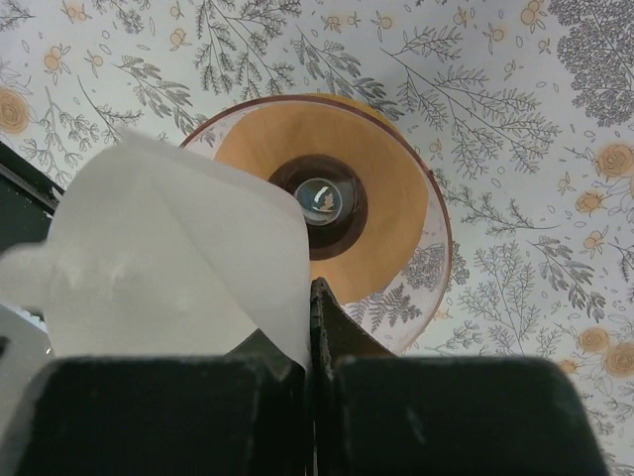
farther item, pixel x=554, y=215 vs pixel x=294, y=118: Pixel x=554, y=215.
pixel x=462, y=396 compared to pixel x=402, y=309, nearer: Pixel x=462, y=396.
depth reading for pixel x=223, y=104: 0.34 m.
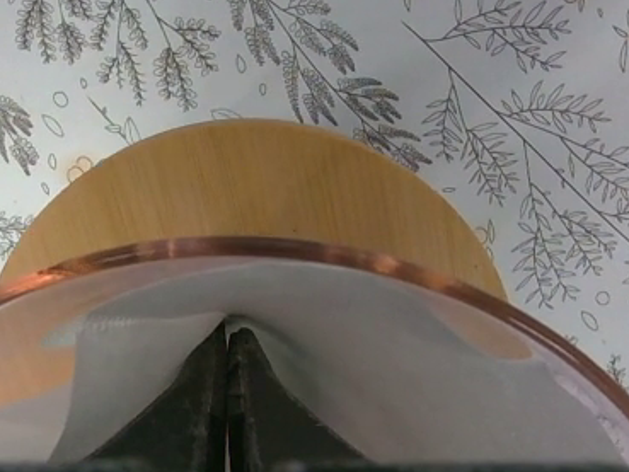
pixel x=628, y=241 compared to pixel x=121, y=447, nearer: Pixel x=121, y=447.
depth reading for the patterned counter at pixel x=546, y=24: 0.27 m.
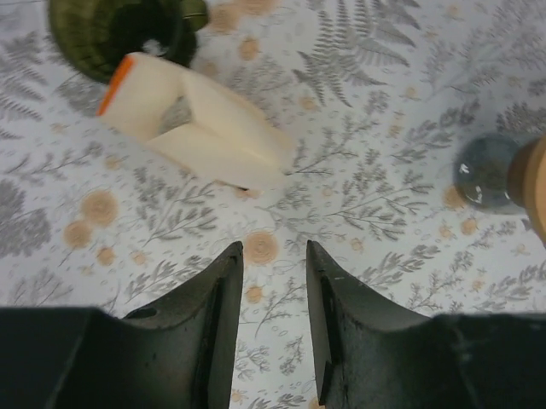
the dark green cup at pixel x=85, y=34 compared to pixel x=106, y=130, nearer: The dark green cup at pixel x=85, y=34.
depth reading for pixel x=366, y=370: 0.06 m.
